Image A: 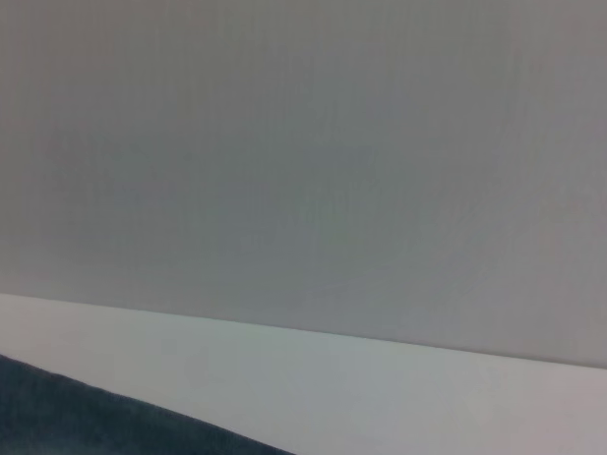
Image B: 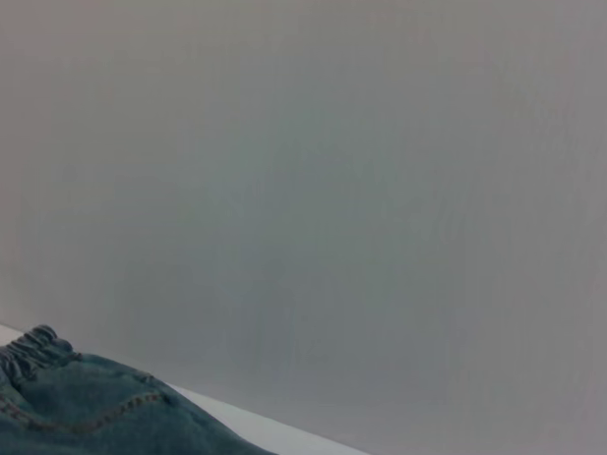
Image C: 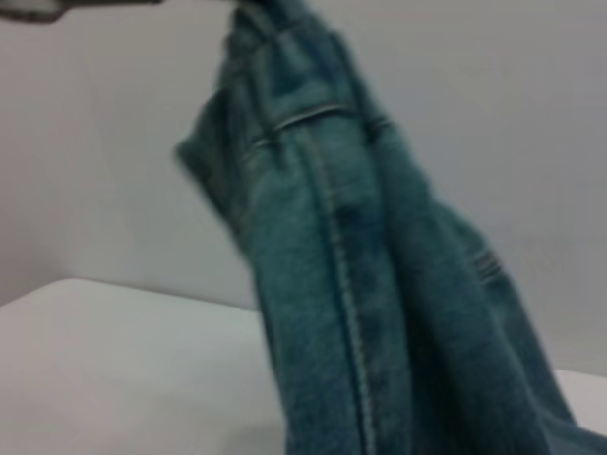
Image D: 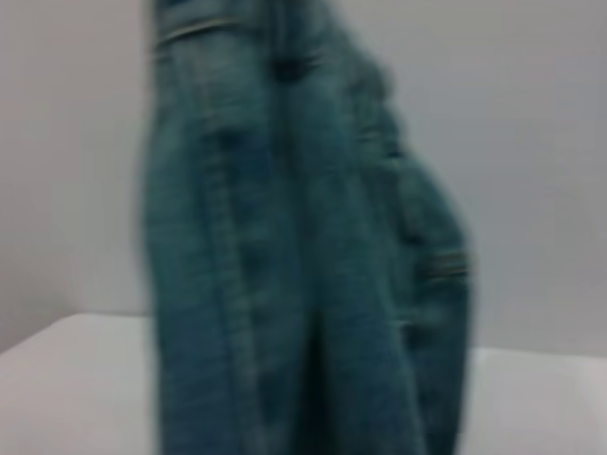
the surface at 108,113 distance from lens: 0.532 meters
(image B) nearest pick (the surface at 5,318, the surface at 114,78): the surface at 114,78
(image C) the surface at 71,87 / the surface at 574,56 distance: 0.436 meters
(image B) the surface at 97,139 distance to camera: 0.432 meters
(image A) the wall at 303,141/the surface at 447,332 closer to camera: the wall at 303,141
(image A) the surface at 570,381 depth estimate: 0.422 meters
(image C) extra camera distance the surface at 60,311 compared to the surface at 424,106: 0.240 meters
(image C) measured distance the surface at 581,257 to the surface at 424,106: 0.129 meters
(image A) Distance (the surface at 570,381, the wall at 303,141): 0.254 meters
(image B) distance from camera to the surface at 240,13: 0.369 meters
